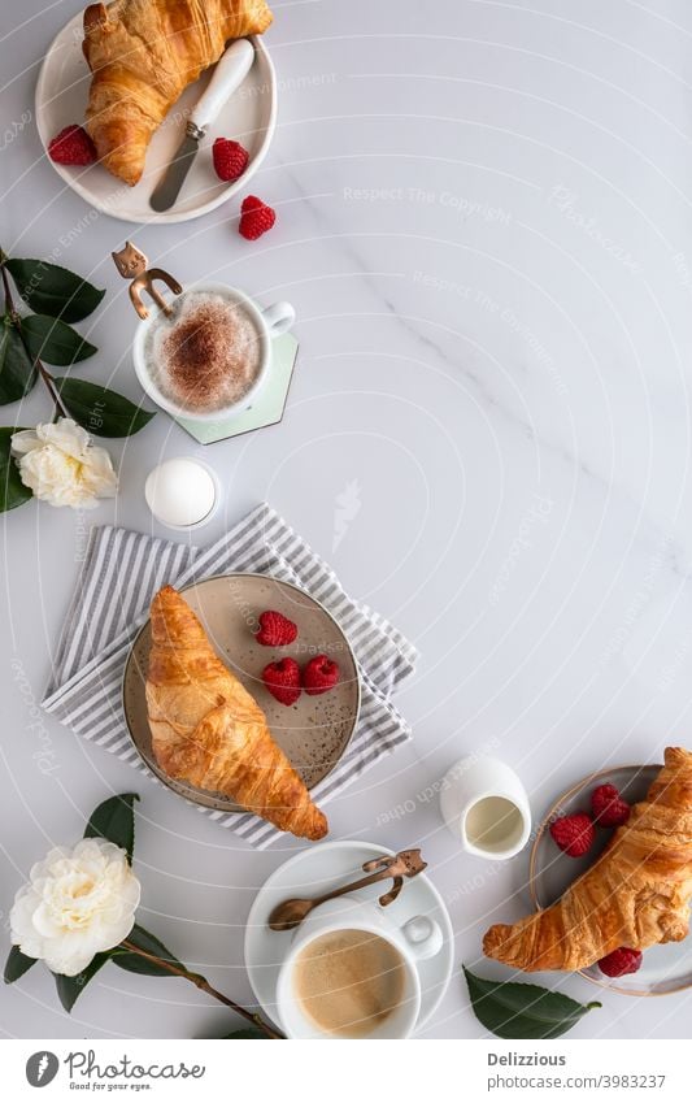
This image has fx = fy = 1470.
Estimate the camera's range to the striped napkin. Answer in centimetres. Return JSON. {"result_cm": 95.7}
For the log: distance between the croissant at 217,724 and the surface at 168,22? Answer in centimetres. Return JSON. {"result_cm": 43.7}
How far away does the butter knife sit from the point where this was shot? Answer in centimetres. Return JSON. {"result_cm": 94.1}
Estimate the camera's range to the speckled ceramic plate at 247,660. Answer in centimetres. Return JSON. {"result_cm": 94.2}
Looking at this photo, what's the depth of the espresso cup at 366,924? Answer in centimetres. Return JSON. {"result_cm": 89.3}
